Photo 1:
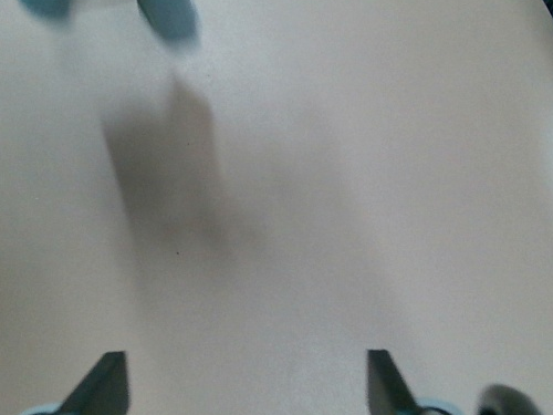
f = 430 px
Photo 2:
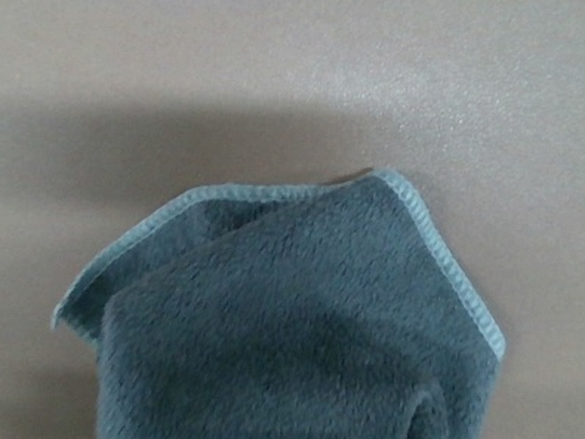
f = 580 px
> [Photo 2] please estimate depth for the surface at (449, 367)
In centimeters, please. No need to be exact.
18 centimetres.
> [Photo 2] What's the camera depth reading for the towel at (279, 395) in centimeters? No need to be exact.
17 centimetres.
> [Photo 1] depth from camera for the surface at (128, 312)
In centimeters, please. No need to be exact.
40 centimetres.
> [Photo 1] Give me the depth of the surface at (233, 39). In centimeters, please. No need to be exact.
47 centimetres.
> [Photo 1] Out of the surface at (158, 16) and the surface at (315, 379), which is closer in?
The surface at (158, 16).
